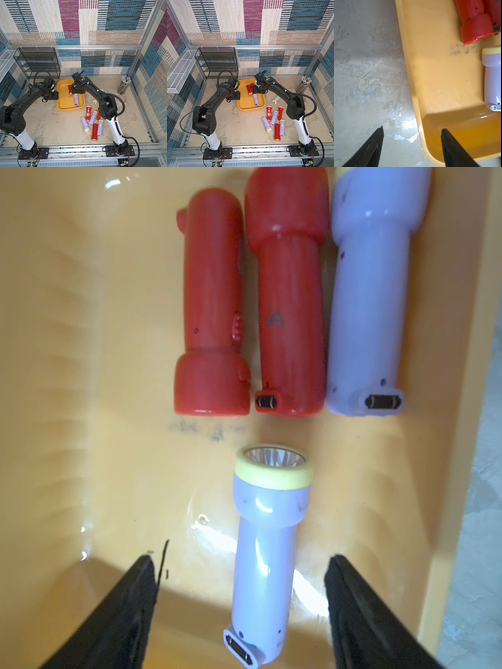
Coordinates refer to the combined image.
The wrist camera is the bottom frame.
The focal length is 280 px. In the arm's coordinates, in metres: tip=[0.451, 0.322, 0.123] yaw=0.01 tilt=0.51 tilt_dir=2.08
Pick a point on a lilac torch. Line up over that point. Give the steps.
Lilac torch: at (266, 549)
Going straight down, the gripper lands at: (270, 515)
Gap right in the image ~ -0.002 m
Gap up in the image ~ -0.019 m
Image right, in the arm's axes = (cos(yaw), sin(yaw)) = (cos(0.01), sin(0.01)) = (1.000, 0.010)
Image up, in the arm's axes = (-sin(yaw), cos(yaw)) = (-0.010, 1.000)
Move = gap right * image right + gap up * image up = -0.002 * (1.000, 0.010) + (-0.019) * (-0.010, 1.000) = (-0.002, -0.019) m
Target = tip + move = (0.451, 0.322) + (-0.002, -0.019) = (0.449, 0.303) m
Distance to move = sqrt((-0.002)**2 + (-0.019)**2) = 0.019 m
Already lined up (within 0.02 m)? 0.019 < 0.02, so yes
